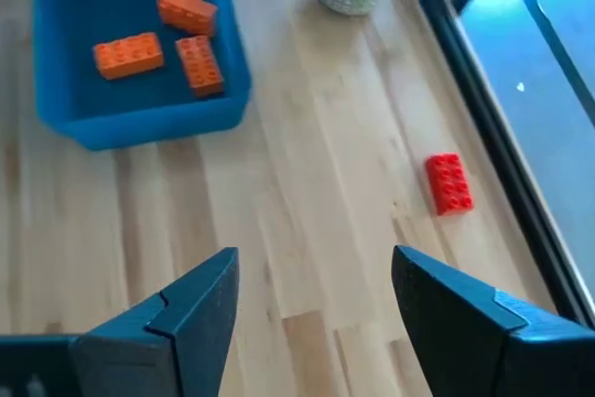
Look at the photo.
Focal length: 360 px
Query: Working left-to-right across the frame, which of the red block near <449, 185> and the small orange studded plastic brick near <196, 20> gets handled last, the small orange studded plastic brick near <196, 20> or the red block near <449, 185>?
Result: The red block.
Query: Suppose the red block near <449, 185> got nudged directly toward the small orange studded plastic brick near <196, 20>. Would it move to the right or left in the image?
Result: Left.
